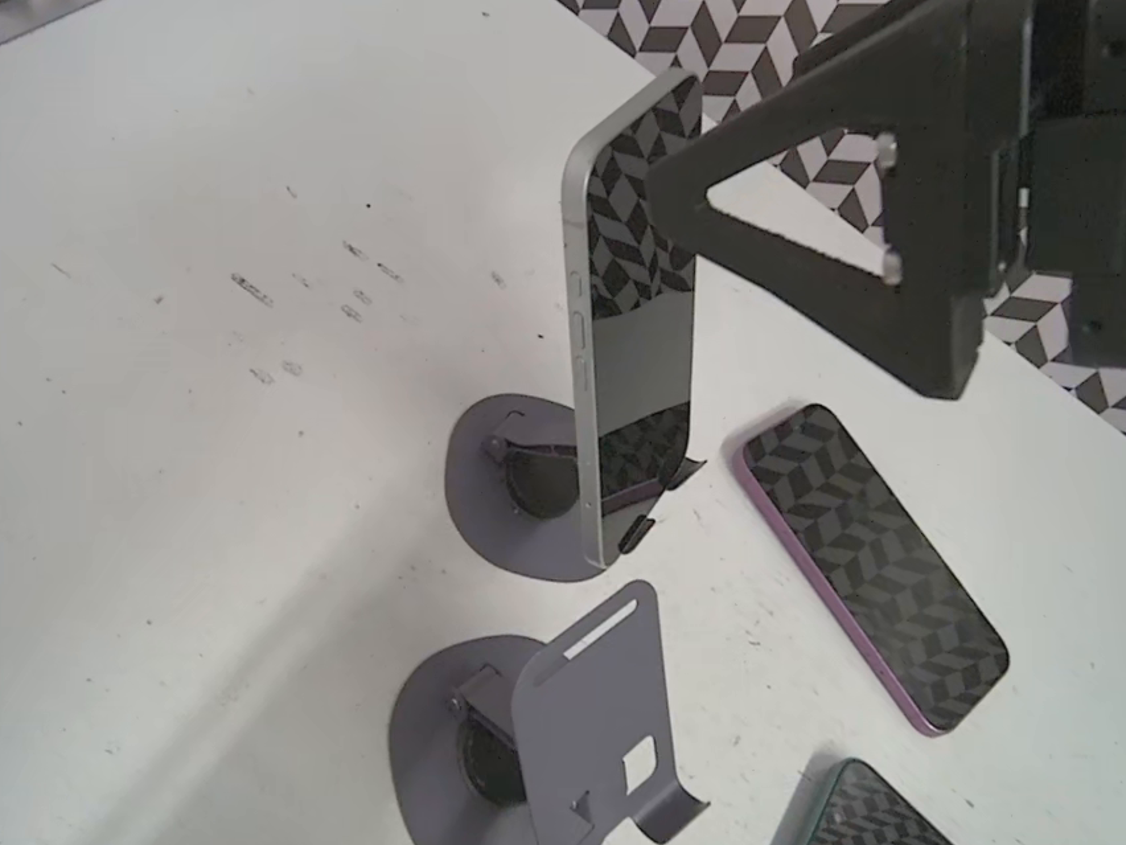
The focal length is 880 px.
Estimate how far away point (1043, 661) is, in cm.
42.5
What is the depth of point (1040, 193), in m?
0.155
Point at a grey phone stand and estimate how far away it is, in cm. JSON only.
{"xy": [525, 729], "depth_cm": 23.5}
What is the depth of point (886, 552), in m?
0.414
